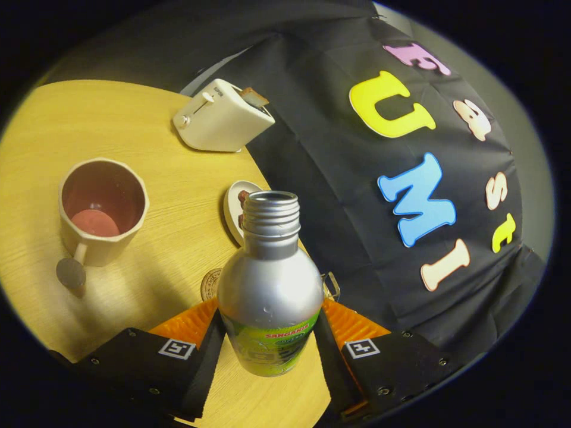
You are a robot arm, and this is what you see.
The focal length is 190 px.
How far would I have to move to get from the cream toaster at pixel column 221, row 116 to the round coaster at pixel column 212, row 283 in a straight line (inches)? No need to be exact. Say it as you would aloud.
fourteen inches
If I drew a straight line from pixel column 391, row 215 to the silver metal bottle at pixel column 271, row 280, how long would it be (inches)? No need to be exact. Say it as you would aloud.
twenty-six inches
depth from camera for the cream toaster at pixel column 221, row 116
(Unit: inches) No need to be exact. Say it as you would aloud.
thirteen inches
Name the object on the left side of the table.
A pink mug
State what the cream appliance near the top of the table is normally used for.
It is normally used for toasting slices of bread.
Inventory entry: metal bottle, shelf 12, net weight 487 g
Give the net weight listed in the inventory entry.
The listed net weight is 487 g.
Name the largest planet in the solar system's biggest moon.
Ganymede
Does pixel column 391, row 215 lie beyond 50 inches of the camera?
no
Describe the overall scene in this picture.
A gripper with black and orange fingers is at a silver bottle over a light wooden table. A mug, a toaster and a small dish are also on the table. Behind it, a black cloth is decorated with large colorful letters.
